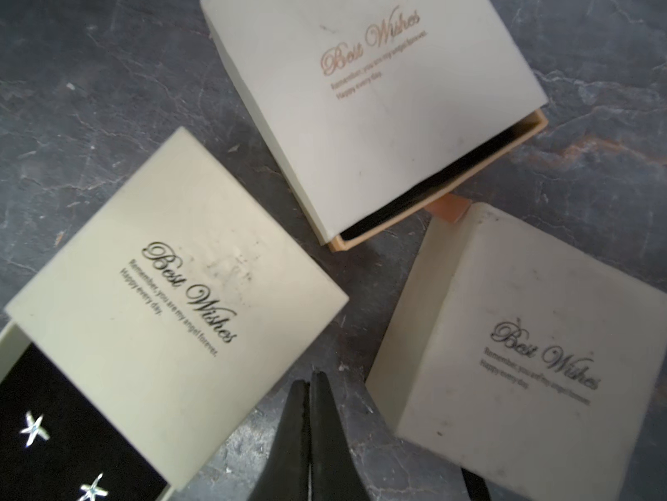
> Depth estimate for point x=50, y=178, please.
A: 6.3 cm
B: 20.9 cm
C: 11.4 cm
C
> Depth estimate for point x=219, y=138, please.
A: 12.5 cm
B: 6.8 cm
A
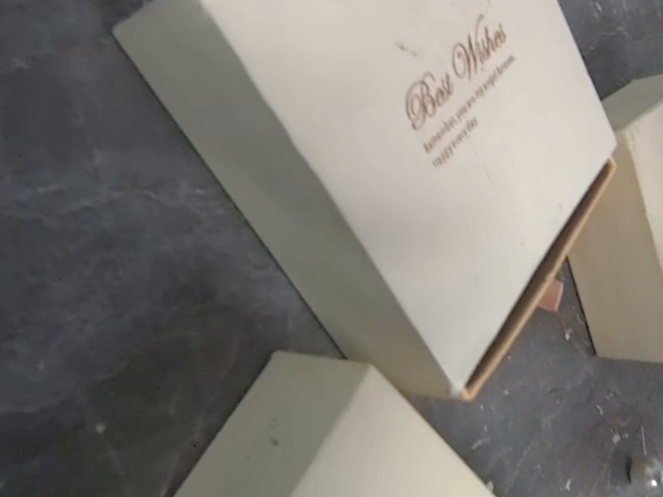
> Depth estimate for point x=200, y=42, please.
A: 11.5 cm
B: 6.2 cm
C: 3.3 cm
A
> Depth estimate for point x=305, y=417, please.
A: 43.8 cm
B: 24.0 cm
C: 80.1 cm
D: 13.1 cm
D
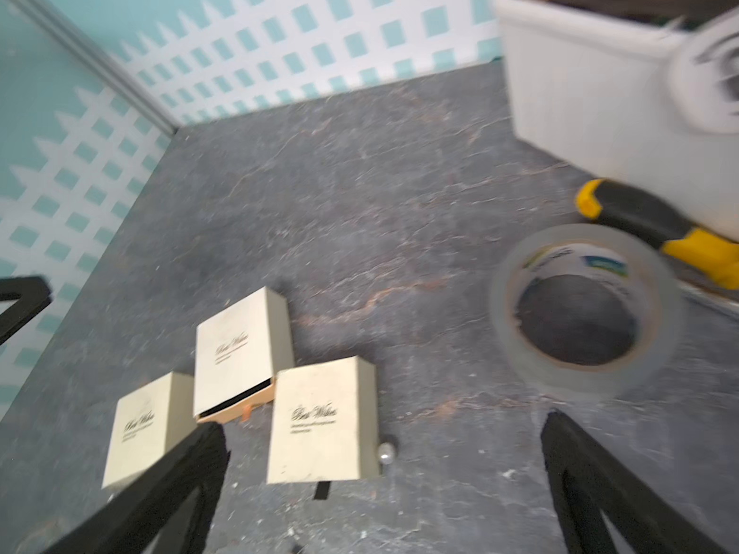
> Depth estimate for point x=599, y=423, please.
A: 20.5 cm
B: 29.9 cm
A
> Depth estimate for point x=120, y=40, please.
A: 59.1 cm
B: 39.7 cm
A
